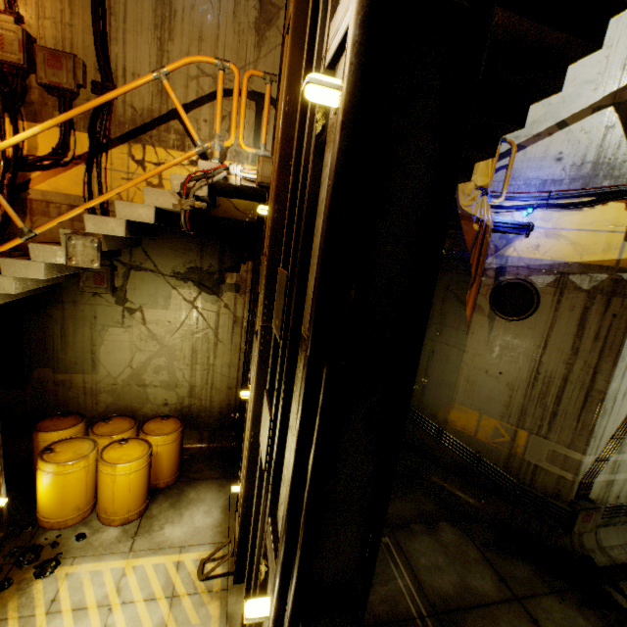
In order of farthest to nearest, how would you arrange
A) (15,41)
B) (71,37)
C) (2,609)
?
(71,37), (15,41), (2,609)

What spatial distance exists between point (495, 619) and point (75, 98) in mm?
10875

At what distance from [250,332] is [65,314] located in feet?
12.0

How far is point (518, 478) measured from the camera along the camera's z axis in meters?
6.30

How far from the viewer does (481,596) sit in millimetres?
4980

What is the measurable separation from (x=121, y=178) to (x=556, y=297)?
8.40m

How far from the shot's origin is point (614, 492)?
19.8ft

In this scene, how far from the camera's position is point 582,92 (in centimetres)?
530

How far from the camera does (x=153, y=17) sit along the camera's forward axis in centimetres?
552

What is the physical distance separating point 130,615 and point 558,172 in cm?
948

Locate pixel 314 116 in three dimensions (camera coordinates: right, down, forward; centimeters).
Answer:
(1, -116, 184)

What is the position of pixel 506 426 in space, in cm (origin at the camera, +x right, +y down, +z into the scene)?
(393, 230, 638)

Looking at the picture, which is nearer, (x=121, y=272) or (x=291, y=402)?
(x=291, y=402)

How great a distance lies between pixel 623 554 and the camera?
6105 millimetres

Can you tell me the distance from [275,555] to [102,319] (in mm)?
6263

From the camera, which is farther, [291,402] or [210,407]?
[210,407]

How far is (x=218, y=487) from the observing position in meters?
6.41

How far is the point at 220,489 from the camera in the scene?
251 inches

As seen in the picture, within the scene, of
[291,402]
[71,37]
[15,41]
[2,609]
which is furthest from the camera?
[71,37]

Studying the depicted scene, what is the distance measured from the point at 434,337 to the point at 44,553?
25.9ft

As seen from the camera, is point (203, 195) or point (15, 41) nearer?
point (203, 195)

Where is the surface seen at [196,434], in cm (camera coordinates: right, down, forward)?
(-279, 288, 747)

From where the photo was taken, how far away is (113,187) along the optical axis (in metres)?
5.97
